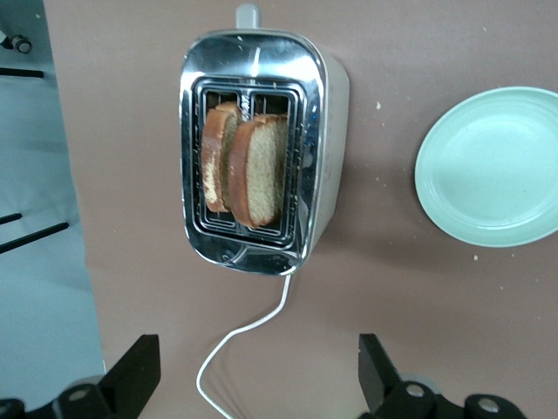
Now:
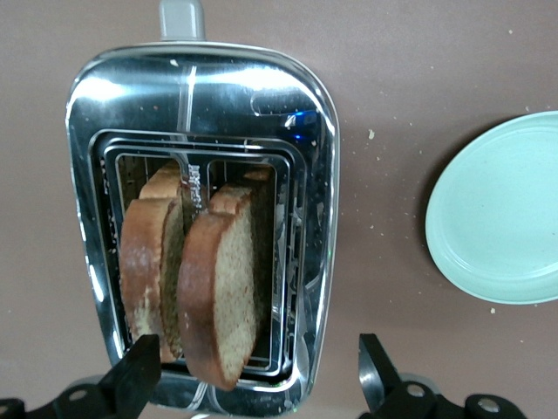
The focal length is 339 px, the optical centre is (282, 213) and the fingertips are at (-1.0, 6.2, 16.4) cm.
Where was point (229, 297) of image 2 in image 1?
[257, 168]
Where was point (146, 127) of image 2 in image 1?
[223, 73]
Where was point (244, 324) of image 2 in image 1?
[266, 196]
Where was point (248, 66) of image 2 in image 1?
[278, 40]
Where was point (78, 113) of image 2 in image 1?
[187, 66]
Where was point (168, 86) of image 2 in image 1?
[236, 51]
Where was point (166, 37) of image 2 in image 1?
[238, 29]
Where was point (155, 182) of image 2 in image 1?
[223, 105]
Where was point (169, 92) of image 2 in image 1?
[236, 54]
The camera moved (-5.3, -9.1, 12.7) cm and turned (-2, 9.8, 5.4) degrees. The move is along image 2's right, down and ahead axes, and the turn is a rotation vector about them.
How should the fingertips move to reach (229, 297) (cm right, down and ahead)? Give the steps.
Same point in image 1: (257, 168)
Lens distortion: small
With the camera's turn undone = (257, 168) rotated by (2, -9.8, -5.4) degrees = (192, 160)
Disparity in y = 160 - 297 = -137 px
Pixels from centre = 160 - 213 = -53 px
Depth = (focal length × move down - pixels from centre × move ahead) / disparity = (339 × (-9.1) - (-53) × 12.7) / (-137) = (-3084.9 - (-673.1)) / (-137) = -2411.8 / (-137) = 17.6 cm
Right of the camera = (x - centre x) × depth / focal length = (229 - 282) × 17.6 / 339 = -2.8 cm
Down from the camera = (y - centre y) × depth / focal length = (297 - 213) × 17.6 / 339 = 4.4 cm
From the fingertips = (right, down, depth) - fingertips = (-2.8, 4.4, 17.6) - (-1.0, 6.2, 16.4) = (-1.8, -1.8, 1.2) cm
Would the fingertips close on that exact spot? maybe
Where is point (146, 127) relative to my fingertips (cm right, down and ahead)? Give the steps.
Same point in image 1: (223, 73)
Lens distortion: small
With the camera's turn undone = (223, 73) rotated by (2, -9.8, -5.4) degrees = (145, 61)
Disparity in y = 61 - 127 = -66 px
Pixels from centre = 61 - 213 = -152 px
Depth = (focal length × move down - pixels from centre × move ahead) / disparity = (339 × (-9.1) - (-152) × 12.7) / (-66) = (-3084.9 - (-1930.4)) / (-66) = -1154.5 / (-66) = 17.5 cm
Right of the camera = (x - centre x) × depth / focal length = (146 - 282) × 17.5 / 339 = -7.0 cm
Down from the camera = (y - centre y) × depth / focal length = (127 - 213) × 17.5 / 339 = -4.4 cm
From the fingertips = (right, down, depth) - fingertips = (-7.0, -4.4, 17.5) - (-1.0, 6.2, 16.4) = (-6.0, -10.6, 1.1) cm
Would the fingertips close on that exact spot? no
